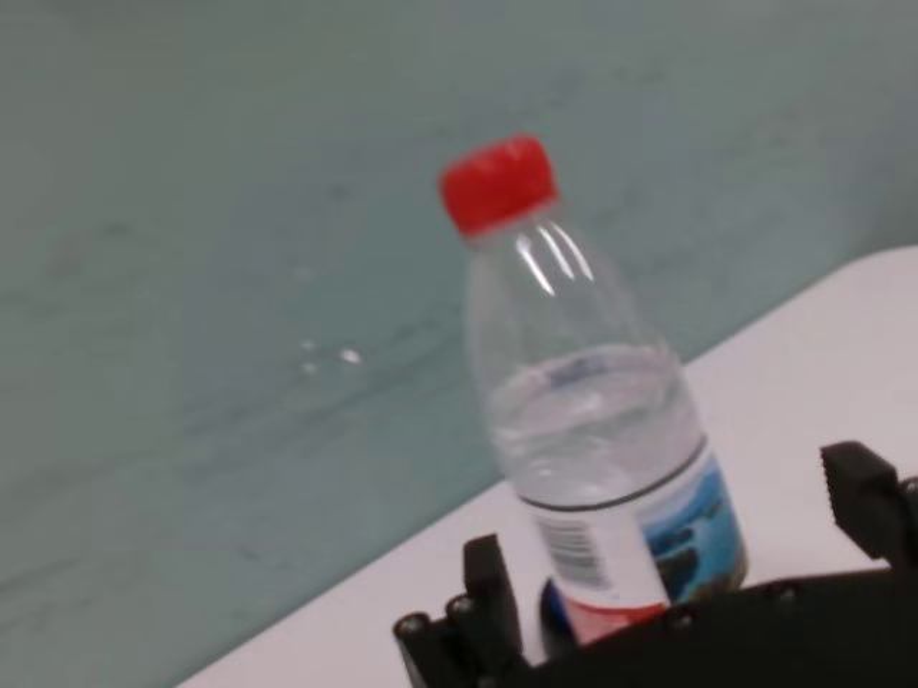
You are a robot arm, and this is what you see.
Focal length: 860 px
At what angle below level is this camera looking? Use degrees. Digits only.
16
